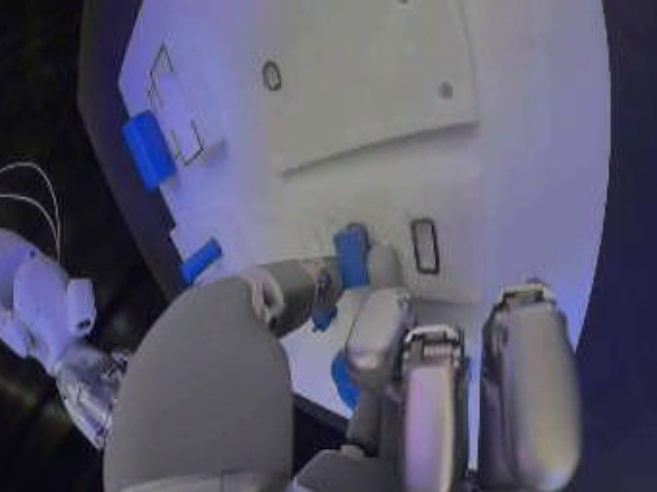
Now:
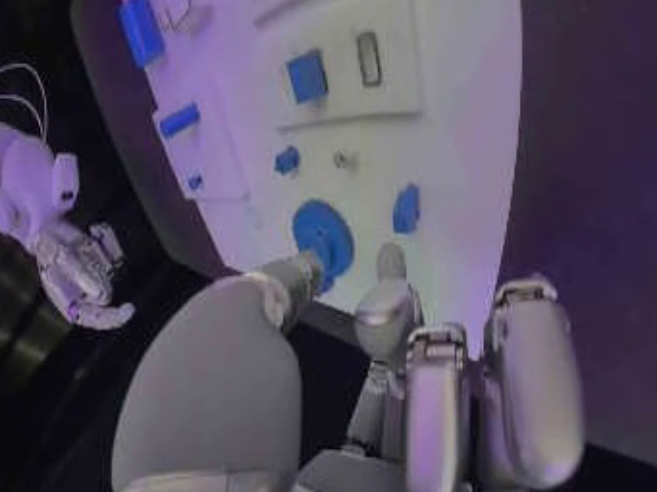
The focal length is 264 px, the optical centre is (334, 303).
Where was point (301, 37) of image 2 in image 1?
[341, 205]
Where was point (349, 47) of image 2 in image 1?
[402, 229]
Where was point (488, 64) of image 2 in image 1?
[560, 259]
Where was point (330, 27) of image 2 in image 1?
[378, 203]
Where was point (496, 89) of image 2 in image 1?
[564, 283]
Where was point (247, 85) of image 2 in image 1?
[276, 238]
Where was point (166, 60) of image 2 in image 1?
[180, 186]
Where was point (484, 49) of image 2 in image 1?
[558, 242]
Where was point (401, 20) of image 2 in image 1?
[467, 207]
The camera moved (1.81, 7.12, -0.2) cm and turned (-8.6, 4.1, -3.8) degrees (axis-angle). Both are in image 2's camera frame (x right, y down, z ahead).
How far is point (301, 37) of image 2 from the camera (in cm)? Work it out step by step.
In image 1: (341, 205)
Lens distortion: too large to triangulate
Depth ~ 13.3 cm
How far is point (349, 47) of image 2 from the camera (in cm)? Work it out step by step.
In image 1: (402, 229)
Lens distortion: too large to triangulate
Depth ~ 12.3 cm
